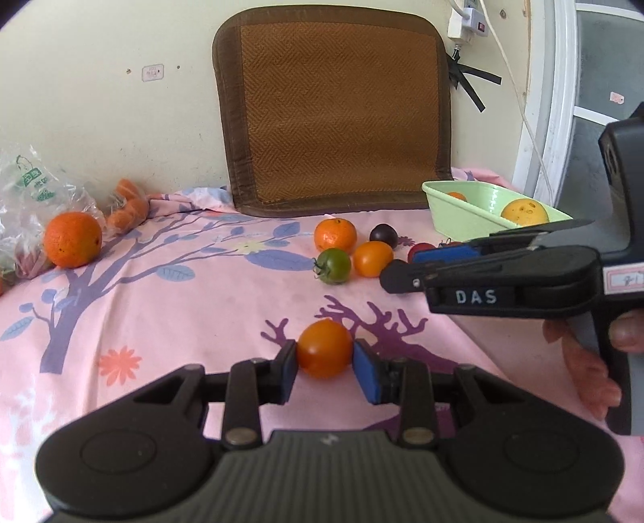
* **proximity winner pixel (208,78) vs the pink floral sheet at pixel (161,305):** pink floral sheet at pixel (161,305)
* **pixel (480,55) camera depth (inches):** 16.9
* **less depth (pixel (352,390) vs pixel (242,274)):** pixel (352,390)
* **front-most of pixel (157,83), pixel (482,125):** pixel (157,83)
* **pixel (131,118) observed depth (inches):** 12.7
